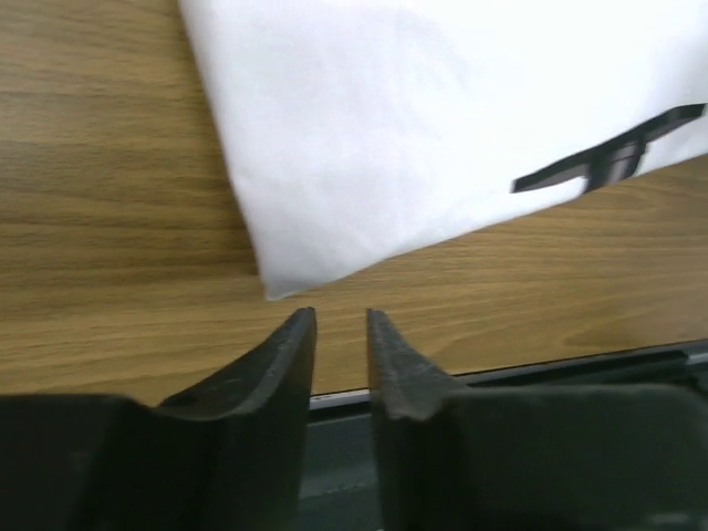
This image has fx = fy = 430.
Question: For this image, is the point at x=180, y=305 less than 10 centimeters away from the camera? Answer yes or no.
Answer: no

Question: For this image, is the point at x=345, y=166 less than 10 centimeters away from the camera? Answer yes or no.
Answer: no

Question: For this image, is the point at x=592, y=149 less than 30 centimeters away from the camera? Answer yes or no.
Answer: yes

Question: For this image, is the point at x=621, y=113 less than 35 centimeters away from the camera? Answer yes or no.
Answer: yes

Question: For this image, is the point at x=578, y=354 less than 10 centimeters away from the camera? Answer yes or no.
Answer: no

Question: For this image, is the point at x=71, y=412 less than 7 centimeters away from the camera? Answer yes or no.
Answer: yes

